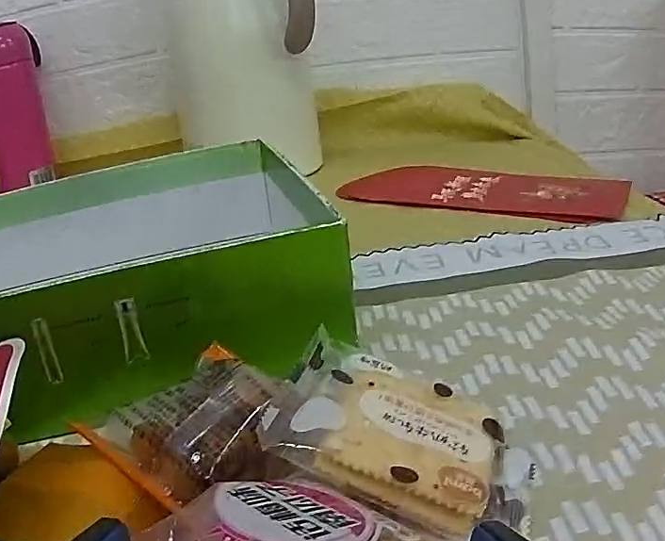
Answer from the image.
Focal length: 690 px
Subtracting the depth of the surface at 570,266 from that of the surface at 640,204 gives 3.6 in.
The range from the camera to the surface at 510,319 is 13.5 in.
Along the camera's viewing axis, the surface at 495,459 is 9.0 in out.
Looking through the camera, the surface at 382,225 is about 19.5 in away.
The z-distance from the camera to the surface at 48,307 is 10.3 in.
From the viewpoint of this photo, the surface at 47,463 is 9.0 in away.
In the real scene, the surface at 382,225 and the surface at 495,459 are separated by 11.1 in, point to point.
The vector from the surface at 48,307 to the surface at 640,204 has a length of 16.2 in.
